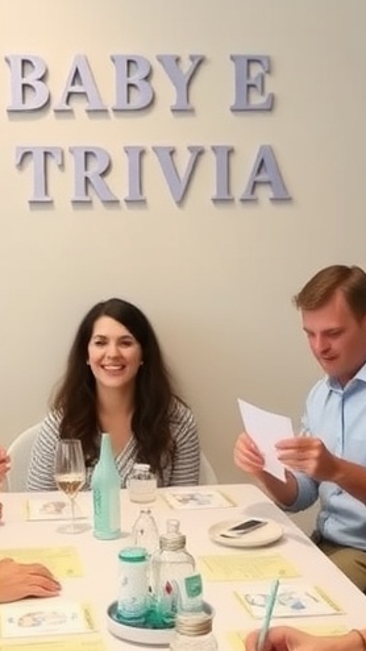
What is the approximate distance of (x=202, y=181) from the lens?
3448 mm

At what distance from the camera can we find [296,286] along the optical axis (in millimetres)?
3535

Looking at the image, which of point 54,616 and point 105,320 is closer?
point 54,616

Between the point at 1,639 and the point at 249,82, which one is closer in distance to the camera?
the point at 1,639

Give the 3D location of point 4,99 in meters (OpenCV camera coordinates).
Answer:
(-0.56, -0.71, 3.31)

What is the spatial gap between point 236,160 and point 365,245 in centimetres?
53

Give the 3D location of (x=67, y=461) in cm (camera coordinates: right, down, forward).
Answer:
(-26, 30, 236)

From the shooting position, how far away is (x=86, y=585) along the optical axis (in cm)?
205

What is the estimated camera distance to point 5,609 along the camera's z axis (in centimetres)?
194

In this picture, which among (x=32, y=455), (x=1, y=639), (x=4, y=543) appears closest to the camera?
(x=1, y=639)

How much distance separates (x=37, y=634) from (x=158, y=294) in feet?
5.80

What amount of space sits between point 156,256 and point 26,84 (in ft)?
2.23

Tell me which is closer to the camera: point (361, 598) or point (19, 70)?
point (361, 598)

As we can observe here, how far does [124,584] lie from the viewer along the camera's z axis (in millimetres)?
1848

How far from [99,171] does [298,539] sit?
1493 millimetres

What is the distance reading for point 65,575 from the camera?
2118mm

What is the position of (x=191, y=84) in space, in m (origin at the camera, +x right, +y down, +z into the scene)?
(0.03, -0.78, 3.41)

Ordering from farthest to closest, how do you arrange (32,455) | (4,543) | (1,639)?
1. (32,455)
2. (4,543)
3. (1,639)

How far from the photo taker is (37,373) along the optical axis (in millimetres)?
3414

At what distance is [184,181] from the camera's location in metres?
3.42

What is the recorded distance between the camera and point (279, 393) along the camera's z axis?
11.7ft

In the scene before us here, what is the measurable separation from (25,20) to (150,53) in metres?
0.41

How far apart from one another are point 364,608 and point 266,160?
1.86 meters
